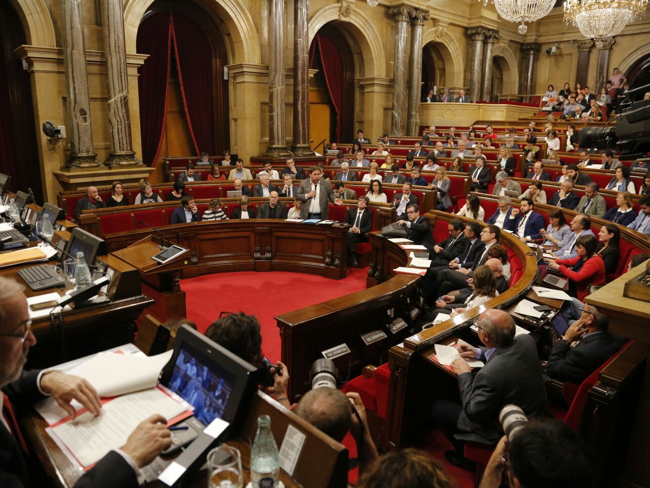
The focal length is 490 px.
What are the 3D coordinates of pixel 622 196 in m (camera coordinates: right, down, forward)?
(3.65, -0.58, 6.09)

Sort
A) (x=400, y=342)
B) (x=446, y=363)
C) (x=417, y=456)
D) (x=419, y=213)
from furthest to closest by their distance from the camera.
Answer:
1. (x=419, y=213)
2. (x=400, y=342)
3. (x=446, y=363)
4. (x=417, y=456)

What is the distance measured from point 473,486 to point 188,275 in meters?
4.53

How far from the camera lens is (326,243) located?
6.45m

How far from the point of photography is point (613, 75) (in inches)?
665

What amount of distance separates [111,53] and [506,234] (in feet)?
23.4

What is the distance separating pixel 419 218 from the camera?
6.18 m

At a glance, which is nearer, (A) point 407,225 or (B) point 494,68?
(A) point 407,225

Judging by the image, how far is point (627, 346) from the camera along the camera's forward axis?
2.45m

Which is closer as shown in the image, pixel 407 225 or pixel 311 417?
pixel 311 417

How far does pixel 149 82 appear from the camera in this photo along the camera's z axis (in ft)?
35.8

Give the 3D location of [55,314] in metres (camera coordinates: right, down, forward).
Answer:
(-1.20, 0.31, 2.16)

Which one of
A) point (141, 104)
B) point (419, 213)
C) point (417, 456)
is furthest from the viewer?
point (141, 104)

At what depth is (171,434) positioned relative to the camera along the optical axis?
135 centimetres

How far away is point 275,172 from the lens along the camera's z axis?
9960 mm

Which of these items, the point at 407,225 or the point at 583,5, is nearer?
the point at 407,225

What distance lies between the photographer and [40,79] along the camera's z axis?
27.2 feet

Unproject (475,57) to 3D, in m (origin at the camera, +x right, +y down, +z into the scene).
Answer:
(5.19, -6.42, 17.05)

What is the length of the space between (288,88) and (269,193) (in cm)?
492

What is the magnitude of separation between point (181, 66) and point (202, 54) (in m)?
0.62

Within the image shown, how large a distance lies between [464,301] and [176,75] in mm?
9689

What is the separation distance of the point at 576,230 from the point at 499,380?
142 inches

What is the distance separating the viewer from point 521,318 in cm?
315
